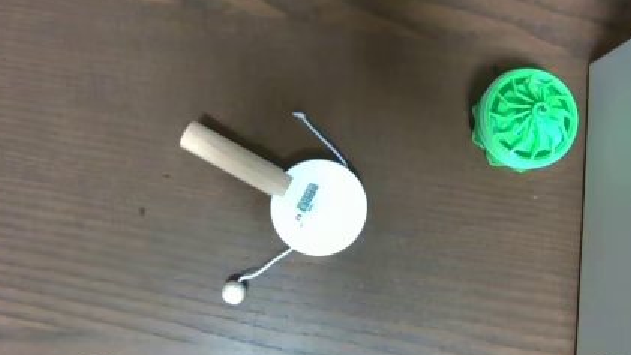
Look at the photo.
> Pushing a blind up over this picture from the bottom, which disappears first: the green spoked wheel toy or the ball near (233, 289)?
The ball.
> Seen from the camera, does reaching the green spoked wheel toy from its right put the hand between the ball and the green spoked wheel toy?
No.
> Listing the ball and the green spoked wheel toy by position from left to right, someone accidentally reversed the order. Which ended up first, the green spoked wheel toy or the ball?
The green spoked wheel toy.
